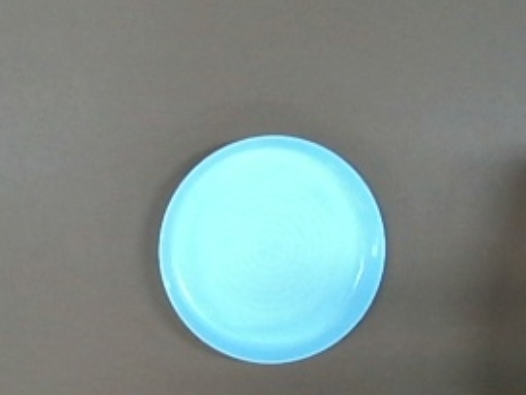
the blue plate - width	7.3 inches
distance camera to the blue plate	24.5 inches
